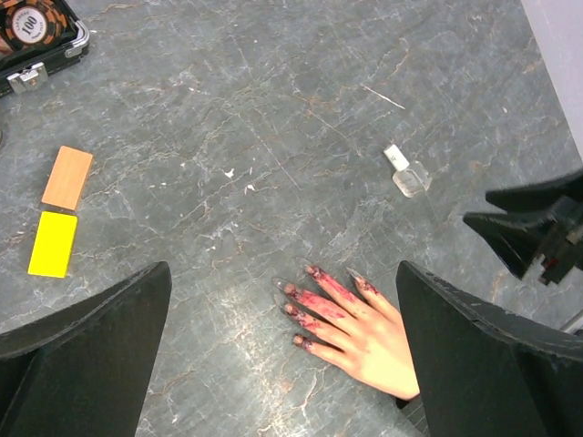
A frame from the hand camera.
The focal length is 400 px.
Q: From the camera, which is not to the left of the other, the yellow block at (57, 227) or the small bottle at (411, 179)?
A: The small bottle
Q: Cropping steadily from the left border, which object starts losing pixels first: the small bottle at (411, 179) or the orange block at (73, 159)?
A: The orange block
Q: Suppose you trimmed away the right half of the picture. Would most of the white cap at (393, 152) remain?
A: No
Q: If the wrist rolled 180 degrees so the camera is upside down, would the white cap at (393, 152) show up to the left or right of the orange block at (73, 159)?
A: Left
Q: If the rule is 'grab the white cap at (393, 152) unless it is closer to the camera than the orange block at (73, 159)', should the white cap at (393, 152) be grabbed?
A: Yes
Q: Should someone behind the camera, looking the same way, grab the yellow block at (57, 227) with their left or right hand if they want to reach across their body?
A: Right
